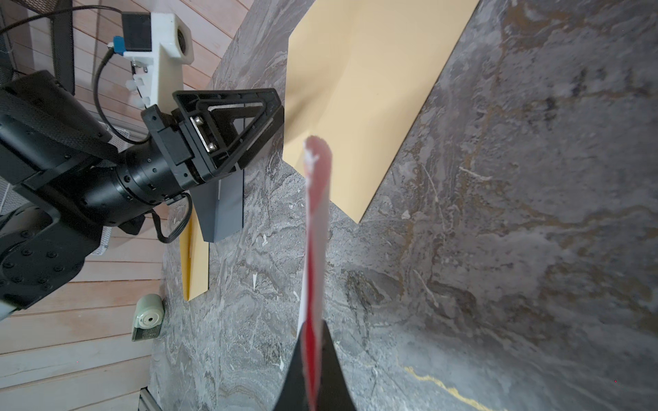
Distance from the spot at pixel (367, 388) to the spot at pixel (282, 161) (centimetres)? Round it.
23 cm
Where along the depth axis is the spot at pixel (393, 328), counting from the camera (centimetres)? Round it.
15 cm
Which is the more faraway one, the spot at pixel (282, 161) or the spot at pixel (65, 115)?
The spot at pixel (282, 161)
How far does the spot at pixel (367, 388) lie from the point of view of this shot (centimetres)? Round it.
16 cm
